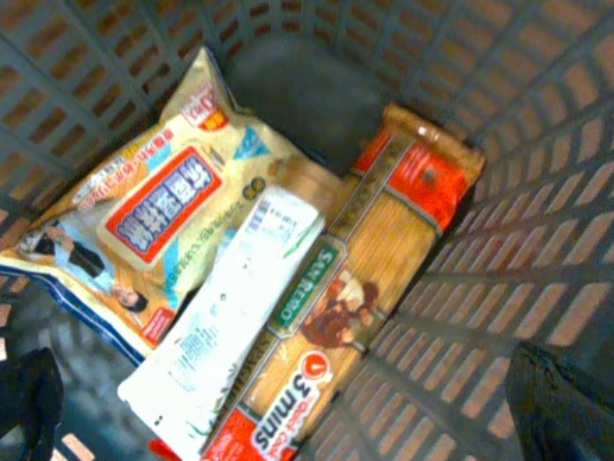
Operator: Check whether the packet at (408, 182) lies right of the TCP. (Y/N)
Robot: Y.
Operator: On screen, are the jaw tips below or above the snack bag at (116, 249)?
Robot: In the photo, the jaw tips are below the snack bag at (116, 249).
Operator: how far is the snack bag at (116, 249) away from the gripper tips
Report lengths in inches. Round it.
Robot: Estimated at 9 inches.
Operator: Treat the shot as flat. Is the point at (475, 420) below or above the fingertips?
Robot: The point at (475, 420) appears below the fingertips in the shot.
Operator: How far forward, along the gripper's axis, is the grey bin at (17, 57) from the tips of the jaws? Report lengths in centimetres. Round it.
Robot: Roughly 16 centimetres ahead of the tips.
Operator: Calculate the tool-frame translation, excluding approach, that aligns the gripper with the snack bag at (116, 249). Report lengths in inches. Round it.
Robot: Shift 5 inches to the left and 3 inches down.
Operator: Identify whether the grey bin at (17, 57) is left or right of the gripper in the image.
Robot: Easy: left.
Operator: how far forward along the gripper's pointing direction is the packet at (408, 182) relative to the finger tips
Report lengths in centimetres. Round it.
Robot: Approximately 24 centimetres.
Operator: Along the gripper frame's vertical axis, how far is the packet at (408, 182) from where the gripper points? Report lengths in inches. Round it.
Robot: In the tool frame, the vertical correction needed to align with the packet at (408, 182) is 2 inches down.
